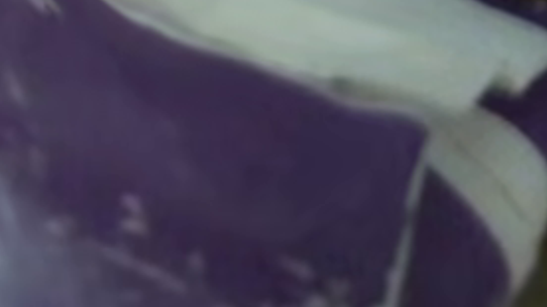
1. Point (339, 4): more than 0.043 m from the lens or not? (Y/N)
Y
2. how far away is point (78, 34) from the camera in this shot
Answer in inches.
Maybe 2.6 in.
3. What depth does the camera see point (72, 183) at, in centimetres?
It's about 6.0 cm away.
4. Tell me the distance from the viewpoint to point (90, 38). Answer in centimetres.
Its depth is about 6.5 cm.
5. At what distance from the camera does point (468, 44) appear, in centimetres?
Roughly 7.0 cm.
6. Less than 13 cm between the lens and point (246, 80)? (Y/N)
Y
